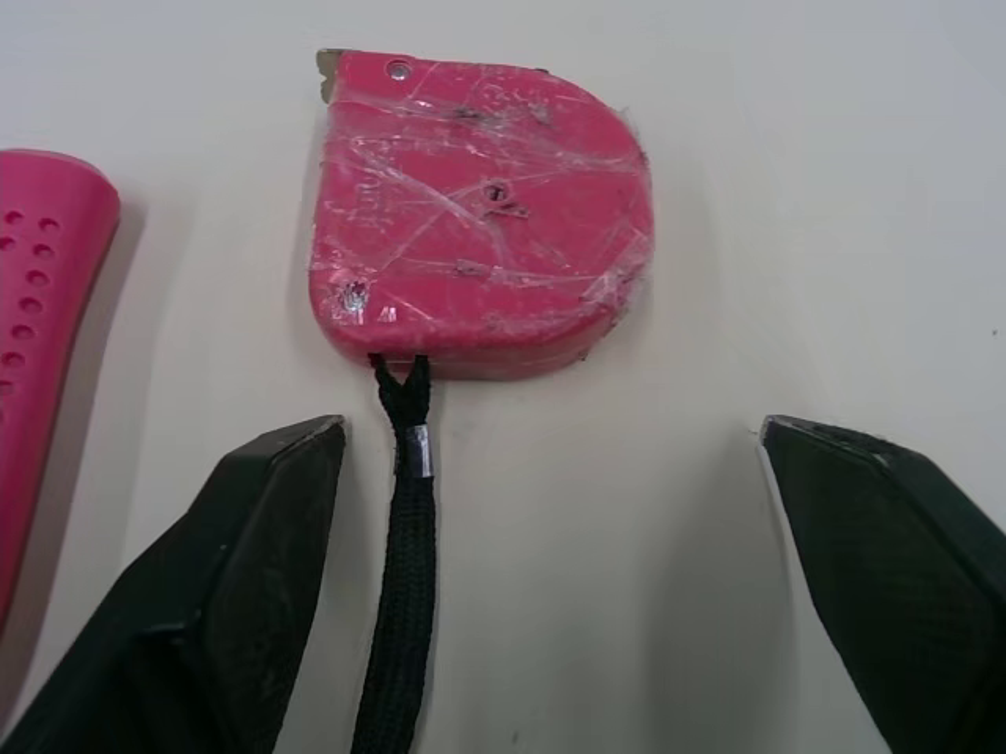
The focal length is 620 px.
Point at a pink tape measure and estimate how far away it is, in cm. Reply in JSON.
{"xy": [480, 212], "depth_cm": 10.4}
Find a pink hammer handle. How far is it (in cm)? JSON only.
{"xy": [49, 314], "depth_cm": 9.5}
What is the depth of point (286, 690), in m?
0.072
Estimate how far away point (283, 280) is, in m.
0.115
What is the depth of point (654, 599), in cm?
9.4
